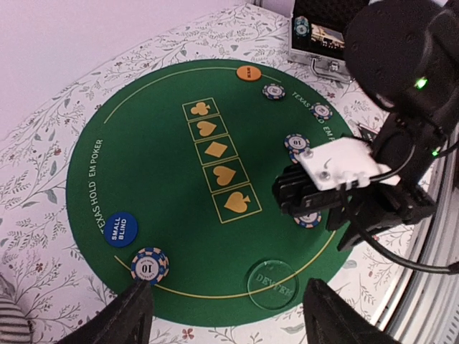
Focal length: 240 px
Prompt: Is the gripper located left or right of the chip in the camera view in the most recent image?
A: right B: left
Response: B

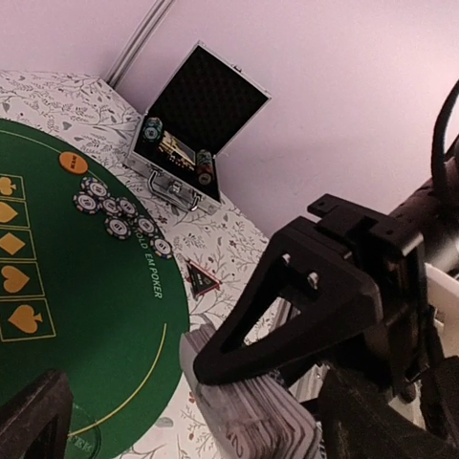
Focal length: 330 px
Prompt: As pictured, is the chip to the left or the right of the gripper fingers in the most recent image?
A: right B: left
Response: B

